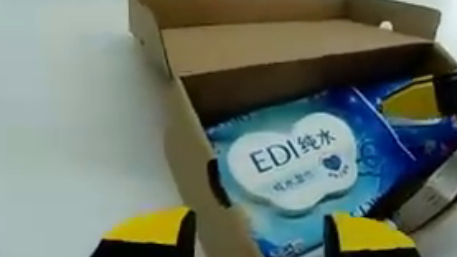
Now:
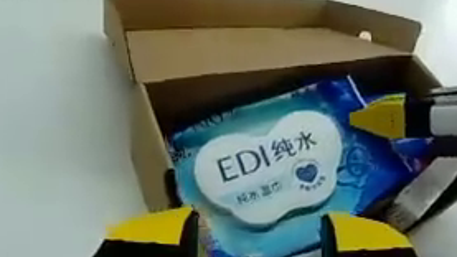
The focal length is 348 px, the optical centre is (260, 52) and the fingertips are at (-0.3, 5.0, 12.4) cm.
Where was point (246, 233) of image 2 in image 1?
[286, 220]
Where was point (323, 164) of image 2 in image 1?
[345, 155]
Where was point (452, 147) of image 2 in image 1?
out of view
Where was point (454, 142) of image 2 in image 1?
out of view
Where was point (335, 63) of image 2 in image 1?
[361, 52]
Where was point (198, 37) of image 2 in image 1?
[229, 32]
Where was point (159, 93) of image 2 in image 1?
[197, 87]
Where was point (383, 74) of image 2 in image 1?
[406, 62]
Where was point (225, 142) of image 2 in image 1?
[254, 138]
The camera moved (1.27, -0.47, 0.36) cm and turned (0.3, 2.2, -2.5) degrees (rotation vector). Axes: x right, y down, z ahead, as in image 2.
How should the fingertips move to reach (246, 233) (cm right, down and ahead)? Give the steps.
Match in image 1: (286, 220)
Lens distortion: too large to triangulate
Depth ≈ 21.1 cm
Right of the camera ≈ -0.9 cm
Down from the camera ≈ 12.1 cm
Offset = (right, down, depth) - fingertips = (-0.9, 12.1, 21.1) - (-0.3, 5.0, 12.4) = (-0.6, 7.1, 8.7) cm
Between the fingers? no
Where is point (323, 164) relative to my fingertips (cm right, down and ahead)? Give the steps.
Match in image 1: (345, 155)
Lens distortion: too large to triangulate
Depth ≈ 24.4 cm
Right of the camera ≈ 4.7 cm
Down from the camera ≈ 8.2 cm
Offset = (right, down, depth) - fingertips = (4.7, 8.2, 24.4) - (-0.3, 5.0, 12.4) = (5.0, 3.2, 12.0) cm
Between the fingers? no
